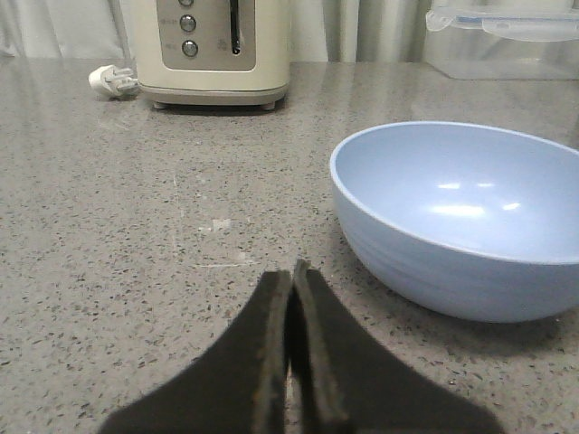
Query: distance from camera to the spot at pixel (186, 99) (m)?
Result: ~0.42 meters
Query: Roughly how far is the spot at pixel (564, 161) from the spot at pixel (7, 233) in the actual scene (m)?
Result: ~0.30 meters
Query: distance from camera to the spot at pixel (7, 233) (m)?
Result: ~0.25 meters
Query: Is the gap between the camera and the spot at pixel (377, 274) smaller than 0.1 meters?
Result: no
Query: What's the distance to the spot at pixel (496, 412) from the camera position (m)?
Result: ~0.16 meters
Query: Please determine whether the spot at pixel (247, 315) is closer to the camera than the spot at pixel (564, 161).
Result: yes
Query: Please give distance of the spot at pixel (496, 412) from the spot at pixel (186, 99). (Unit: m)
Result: ~0.35 meters
